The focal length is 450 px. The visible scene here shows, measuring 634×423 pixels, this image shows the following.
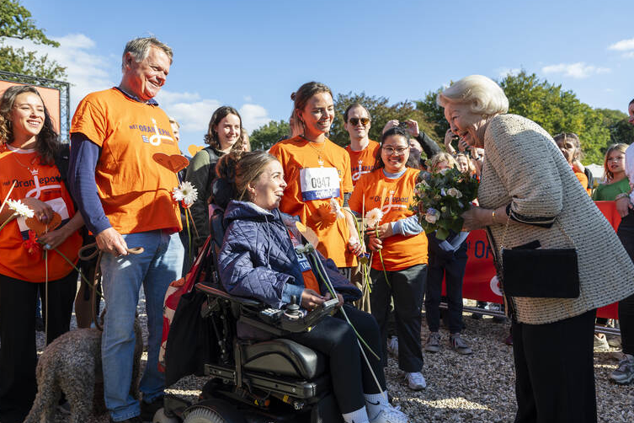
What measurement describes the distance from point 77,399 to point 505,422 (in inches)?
112

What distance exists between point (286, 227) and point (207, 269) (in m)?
0.53

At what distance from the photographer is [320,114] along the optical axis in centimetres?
335

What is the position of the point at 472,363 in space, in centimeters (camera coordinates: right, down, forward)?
(153, 150, 437)

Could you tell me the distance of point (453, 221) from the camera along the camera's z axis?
8.01 feet

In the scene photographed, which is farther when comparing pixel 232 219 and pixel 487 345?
pixel 487 345

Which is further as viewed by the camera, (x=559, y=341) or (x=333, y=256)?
(x=333, y=256)

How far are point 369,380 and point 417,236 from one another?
169cm

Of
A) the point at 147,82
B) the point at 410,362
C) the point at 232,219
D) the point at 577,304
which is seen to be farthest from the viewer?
the point at 410,362

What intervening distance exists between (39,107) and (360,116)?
305 cm

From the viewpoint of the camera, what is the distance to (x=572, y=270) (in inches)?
78.1

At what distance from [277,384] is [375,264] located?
193cm

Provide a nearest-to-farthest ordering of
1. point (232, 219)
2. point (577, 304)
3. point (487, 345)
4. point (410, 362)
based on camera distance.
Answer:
point (577, 304)
point (232, 219)
point (410, 362)
point (487, 345)

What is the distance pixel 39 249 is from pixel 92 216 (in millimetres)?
640

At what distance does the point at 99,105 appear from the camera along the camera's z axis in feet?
9.08

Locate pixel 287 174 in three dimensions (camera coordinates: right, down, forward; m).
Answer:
(-0.22, -0.27, 3.29)

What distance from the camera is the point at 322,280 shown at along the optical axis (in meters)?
2.64

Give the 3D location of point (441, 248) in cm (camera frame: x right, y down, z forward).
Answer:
(133, 39, 475)

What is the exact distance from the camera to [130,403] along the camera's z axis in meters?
2.86

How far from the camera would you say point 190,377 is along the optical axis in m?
4.05

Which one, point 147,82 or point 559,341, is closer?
point 559,341

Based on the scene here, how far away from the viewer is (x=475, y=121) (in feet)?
7.75

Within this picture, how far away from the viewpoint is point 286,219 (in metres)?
2.78
